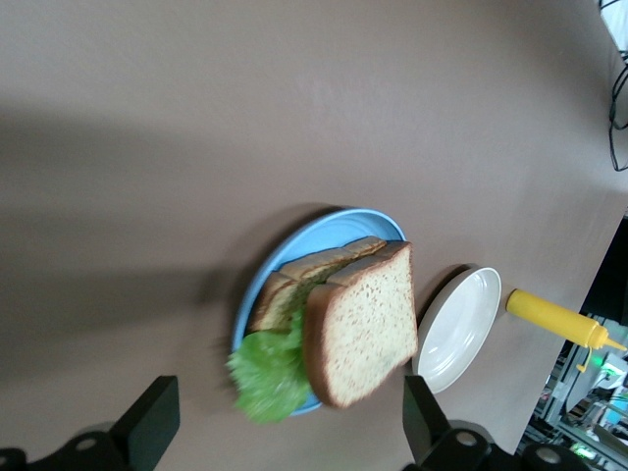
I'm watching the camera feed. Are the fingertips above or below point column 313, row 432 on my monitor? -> above
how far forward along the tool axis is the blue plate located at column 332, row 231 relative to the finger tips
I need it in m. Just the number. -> 0.165
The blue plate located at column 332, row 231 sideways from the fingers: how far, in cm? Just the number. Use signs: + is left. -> -2.3
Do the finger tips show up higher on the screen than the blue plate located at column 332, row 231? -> no
